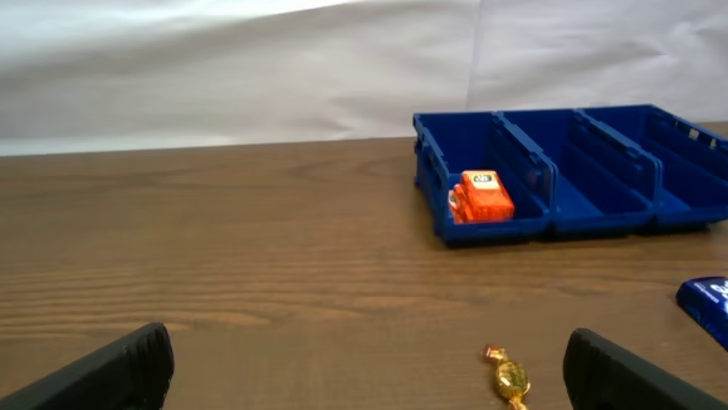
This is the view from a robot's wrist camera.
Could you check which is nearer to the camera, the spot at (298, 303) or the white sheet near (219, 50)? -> spot at (298, 303)
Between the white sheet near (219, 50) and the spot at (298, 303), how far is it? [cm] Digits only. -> 36.4
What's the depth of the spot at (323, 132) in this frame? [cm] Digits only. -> 59.4
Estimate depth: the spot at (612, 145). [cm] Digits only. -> 41.4
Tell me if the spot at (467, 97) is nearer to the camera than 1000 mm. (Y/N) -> Y
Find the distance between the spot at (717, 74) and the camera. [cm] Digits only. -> 60.4
